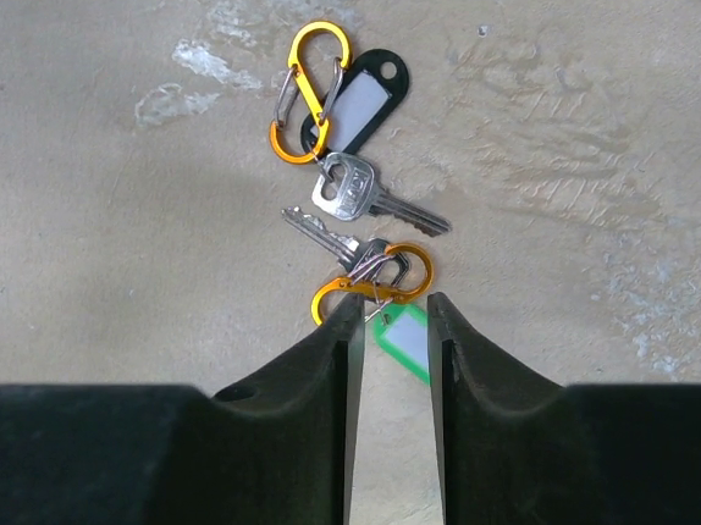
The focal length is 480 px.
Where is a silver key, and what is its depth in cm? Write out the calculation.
Location: (359, 197)
Opposite edges: (322, 173), (432, 236)
Size in pixels = sqrt((432 - 322)^2 + (236 - 173)^2) = 127 px
Actual size ≈ 4.8 cm
Distance from the camera = focal length * actual size / size in pixels = 480 * 4.8 / 127 = 18.1 cm
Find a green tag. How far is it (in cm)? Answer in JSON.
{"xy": [403, 337], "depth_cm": 19.2}
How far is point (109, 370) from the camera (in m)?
0.201
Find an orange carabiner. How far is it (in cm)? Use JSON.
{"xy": [297, 71], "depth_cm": 17.2}
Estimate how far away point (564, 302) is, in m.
0.190
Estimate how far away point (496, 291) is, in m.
0.190
